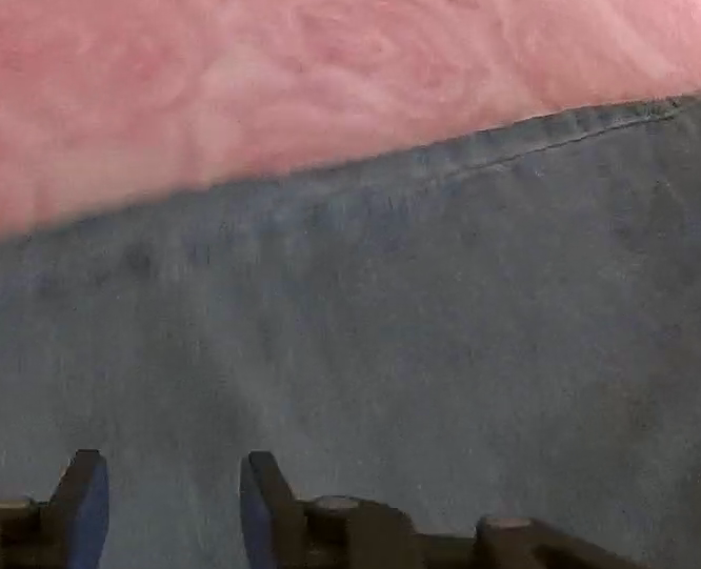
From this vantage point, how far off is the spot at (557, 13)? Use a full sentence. As far as I can tell, the spot at (557, 13) is 45.4 centimeters from the camera.
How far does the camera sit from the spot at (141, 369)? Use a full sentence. Seen from the camera, the spot at (141, 369) lies at a depth of 22.1 centimeters.
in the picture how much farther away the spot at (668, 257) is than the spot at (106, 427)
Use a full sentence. The camera's distance to the spot at (668, 257) is greater than its distance to the spot at (106, 427) by 13.7 centimeters.
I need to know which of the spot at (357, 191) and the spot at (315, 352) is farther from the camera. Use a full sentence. Between the spot at (357, 191) and the spot at (315, 352), the more distant from the lens is the spot at (357, 191).
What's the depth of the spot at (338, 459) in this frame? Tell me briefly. The spot at (338, 459) sits 22.9 centimeters from the camera.
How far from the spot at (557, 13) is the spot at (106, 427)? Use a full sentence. The direct distance between the spot at (106, 427) and the spot at (557, 13) works out to 37.7 centimeters.
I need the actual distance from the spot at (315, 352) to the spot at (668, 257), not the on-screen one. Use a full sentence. The estimated distance from the spot at (668, 257) to the spot at (315, 352) is 19.0 centimeters.
